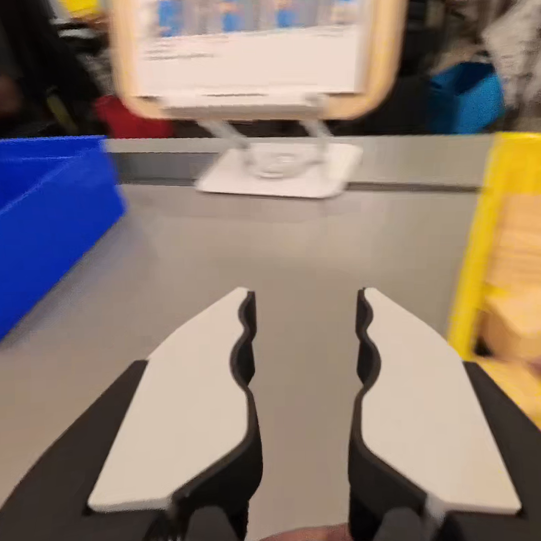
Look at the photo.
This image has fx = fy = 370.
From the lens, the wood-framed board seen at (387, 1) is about 15.5 in away.
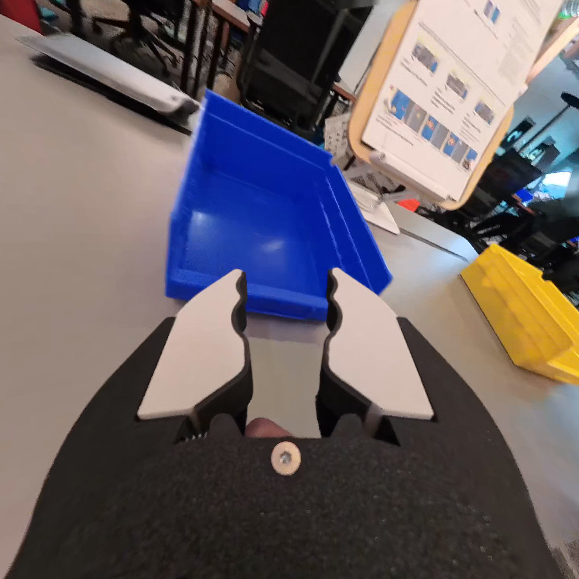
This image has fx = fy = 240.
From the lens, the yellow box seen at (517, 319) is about 19.7 in away.
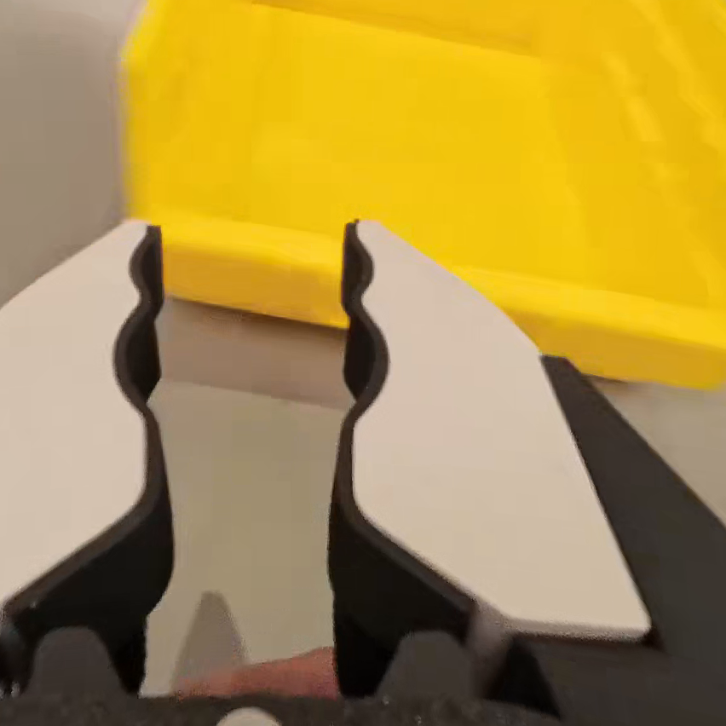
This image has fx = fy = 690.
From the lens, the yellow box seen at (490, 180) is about 13.7 in away.
